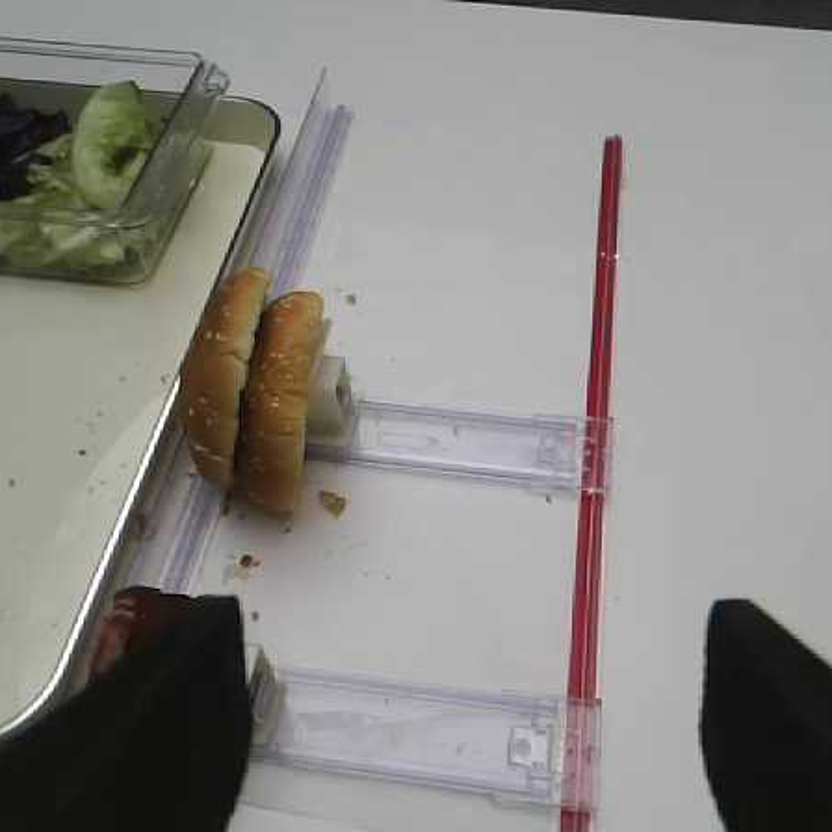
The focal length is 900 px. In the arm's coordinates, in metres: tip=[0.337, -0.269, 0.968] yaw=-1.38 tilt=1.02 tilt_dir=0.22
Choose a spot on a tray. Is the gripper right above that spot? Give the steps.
Tray: at (28, 389)
Going straight down, the gripper lands: below the image
Offset right in the image: about -0.212 m
Offset up in the image: about 0.215 m
Image right, in the arm's axes = (cos(yaw), sin(yaw)) = (cos(-1.38), sin(-1.38)) = (0.190, -0.982)
Image up, in the arm's axes = (-sin(yaw), cos(yaw)) = (0.982, 0.190)
Move = offset right * image right + offset up * image up = -0.212 * (0.190, -0.982) + 0.215 * (0.982, 0.190) = (0.171, 0.249) m
New position = tip + move = (0.337, -0.269) + (0.171, 0.249) = (0.508, -0.020) m
Distance to move = sqrt(0.171^2 + 0.249^2) = 0.302 m
Lined up (within 0.02 m)? 0.302 >= 0.02, so no
